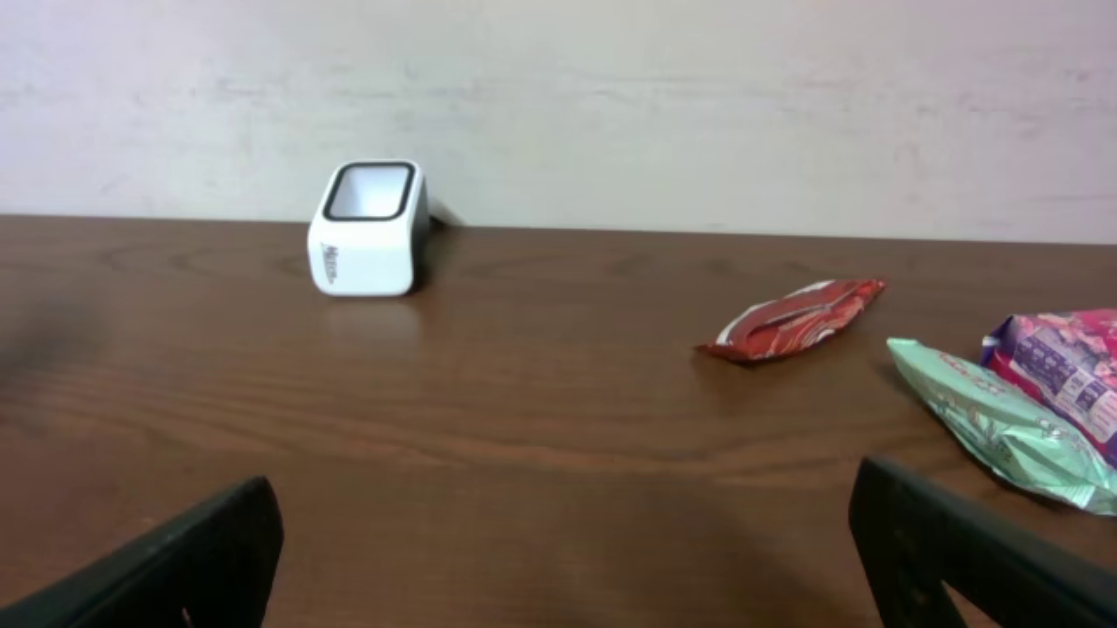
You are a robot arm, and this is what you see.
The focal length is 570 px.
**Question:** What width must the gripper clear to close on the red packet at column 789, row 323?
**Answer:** Around 4.1 cm

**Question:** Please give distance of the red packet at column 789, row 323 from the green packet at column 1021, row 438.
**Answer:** Around 15.2 cm

